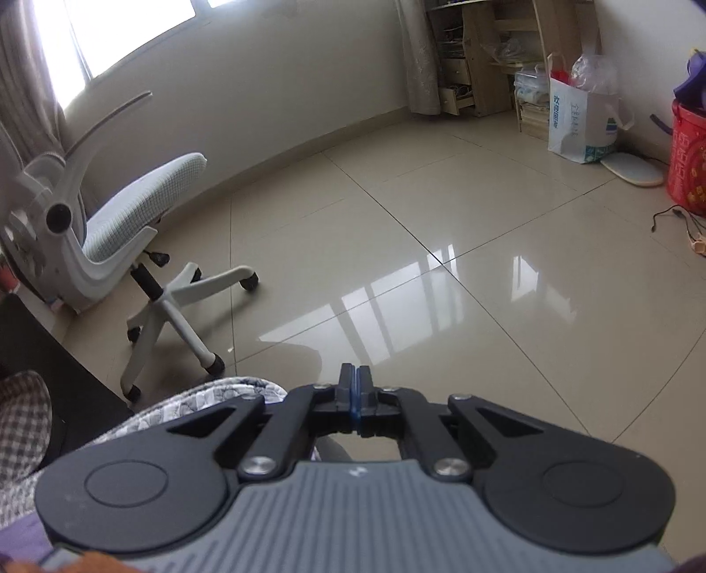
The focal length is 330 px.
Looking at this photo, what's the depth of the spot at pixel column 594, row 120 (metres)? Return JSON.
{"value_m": 0.833}
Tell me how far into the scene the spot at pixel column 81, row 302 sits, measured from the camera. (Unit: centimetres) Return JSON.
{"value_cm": 46.8}
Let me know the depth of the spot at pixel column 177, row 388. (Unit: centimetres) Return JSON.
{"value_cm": 79.0}
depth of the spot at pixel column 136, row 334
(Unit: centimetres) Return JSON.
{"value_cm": 101.4}
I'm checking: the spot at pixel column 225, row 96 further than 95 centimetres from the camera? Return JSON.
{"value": true}
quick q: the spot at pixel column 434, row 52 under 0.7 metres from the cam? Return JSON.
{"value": false}
